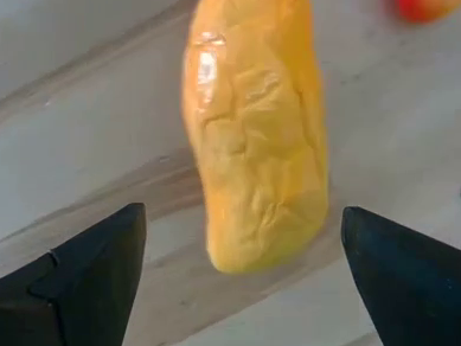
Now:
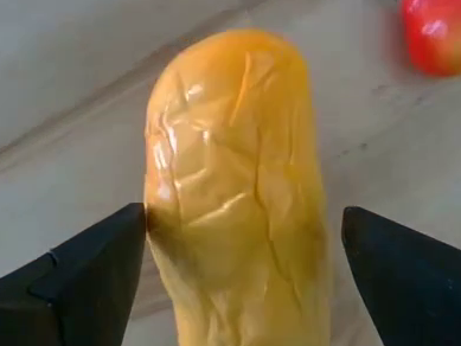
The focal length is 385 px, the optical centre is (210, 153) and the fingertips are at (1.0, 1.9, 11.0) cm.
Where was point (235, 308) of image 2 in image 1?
[276, 173]
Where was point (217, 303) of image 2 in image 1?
[262, 172]
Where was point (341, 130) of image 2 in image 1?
[339, 64]
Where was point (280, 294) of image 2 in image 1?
[308, 159]
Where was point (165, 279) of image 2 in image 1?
[202, 166]
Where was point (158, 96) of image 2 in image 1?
[208, 12]
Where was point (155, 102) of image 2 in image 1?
[206, 17]
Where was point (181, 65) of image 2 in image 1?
out of view
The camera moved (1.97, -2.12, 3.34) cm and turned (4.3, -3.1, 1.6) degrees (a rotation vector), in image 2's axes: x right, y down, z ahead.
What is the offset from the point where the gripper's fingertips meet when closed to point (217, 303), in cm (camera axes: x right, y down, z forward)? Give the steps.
Match in image 1: (262, 172)
Lens distortion: small
With the camera's turn undone = (262, 172) rotated by (-4.3, 3.1, -1.6) degrees = (285, 200)
Parallax in y = 200 - 303 = -103 px
Pixels from centre = 200 - 153 = 47 px
Depth = (focal length * move down - pixels from centre * move ahead) / parallax = (385 * (-2.12) - 47 * 3.34) / (-103) = (-816.2 - 156.98) / (-103) = -973.18 / (-103) = 9.4 cm
Right of the camera = (x - centre x) * depth / focal length = (217 - 210) * 9.4 / 385 = 0.2 cm
Down from the camera = (y - centre y) * depth / focal length = (303 - 153) * 9.4 / 385 = 3.7 cm
Offset = (right, down, depth) - fingertips = (0.2, 3.7, 9.4) - (1.0, 1.9, 11.0) = (-0.8, 1.8, -1.6) cm
Is that point where the fingertips would close? maybe
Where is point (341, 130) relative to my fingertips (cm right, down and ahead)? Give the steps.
Match in image 1: (339, 64)
Lens distortion: small
With the camera's turn undone = (339, 64) rotated by (-4.3, 3.1, -1.6) degrees = (358, 89)
Parallax in y = 89 - 130 = -41 px
Pixels from centre = 89 - 153 = -64 px
Depth = (focal length * move down - pixels from centre * move ahead) / parallax = (385 * (-2.12) - (-64) * 3.34) / (-41) = (-816.2 - (-213.76)) / (-41) = -602.44 / (-41) = 14.7 cm
Right of the camera = (x - centre x) * depth / focal length = (341 - 210) * 14.7 / 385 = 5.0 cm
Down from the camera = (y - centre y) * depth / focal length = (130 - 153) * 14.7 / 385 = -0.9 cm
Offset = (right, down, depth) - fingertips = (5.0, -0.9, 14.7) - (1.0, 1.9, 11.0) = (4.0, -2.8, 3.7) cm
Is that point where the fingertips would close? no
